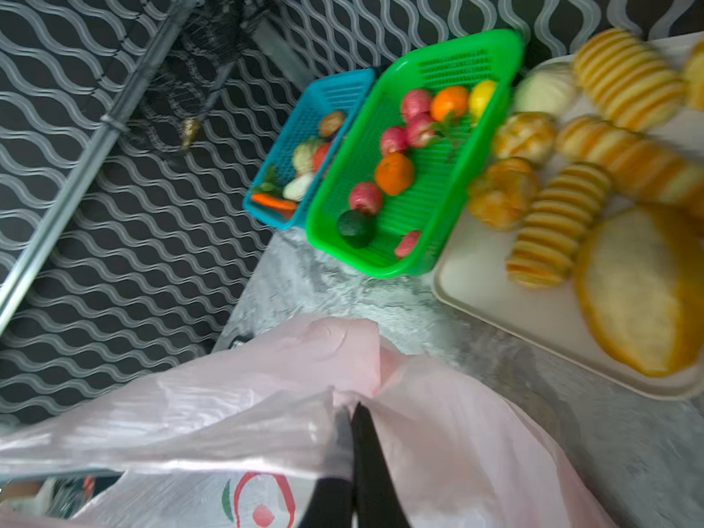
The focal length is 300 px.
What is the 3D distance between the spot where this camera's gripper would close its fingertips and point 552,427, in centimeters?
30.5

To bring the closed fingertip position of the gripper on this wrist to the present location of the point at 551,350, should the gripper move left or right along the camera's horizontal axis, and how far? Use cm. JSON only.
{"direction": "right", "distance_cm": 21.2}

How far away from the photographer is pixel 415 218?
499 mm

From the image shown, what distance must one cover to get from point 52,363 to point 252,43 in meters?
0.805

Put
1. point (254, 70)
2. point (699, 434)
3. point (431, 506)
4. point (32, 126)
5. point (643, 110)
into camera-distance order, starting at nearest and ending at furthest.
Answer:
point (431, 506), point (699, 434), point (643, 110), point (32, 126), point (254, 70)

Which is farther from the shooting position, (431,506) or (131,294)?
(131,294)

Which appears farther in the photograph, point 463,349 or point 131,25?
point 131,25

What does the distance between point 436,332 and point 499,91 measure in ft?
1.008

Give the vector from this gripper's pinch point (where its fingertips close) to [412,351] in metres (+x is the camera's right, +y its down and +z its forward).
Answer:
(0.087, 0.068, 0.328)

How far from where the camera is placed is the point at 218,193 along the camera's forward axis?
2.458 ft

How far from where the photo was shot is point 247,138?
75.9 centimetres

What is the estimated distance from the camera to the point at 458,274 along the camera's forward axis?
418mm

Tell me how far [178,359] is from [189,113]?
22.80 inches

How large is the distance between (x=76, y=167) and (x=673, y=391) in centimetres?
89.7

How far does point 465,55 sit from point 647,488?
1.728ft

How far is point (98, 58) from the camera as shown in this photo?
0.549m

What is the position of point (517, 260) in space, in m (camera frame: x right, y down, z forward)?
(0.193, -0.004, 0.343)

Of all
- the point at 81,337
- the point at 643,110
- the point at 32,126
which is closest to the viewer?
the point at 643,110

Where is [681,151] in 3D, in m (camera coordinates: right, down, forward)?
(0.345, -0.111, 0.305)

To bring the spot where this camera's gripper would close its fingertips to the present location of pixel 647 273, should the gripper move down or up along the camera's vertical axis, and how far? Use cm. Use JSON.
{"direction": "up", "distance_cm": 4.1}

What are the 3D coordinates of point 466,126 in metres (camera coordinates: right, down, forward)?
(0.192, -0.217, 0.489)

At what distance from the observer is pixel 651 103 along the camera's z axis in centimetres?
31.1

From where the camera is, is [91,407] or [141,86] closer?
[91,407]

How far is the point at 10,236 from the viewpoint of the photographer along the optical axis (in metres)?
0.538

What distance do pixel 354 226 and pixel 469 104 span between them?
10.46 inches

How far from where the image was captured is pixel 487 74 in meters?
0.454

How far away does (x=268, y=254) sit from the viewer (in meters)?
0.780
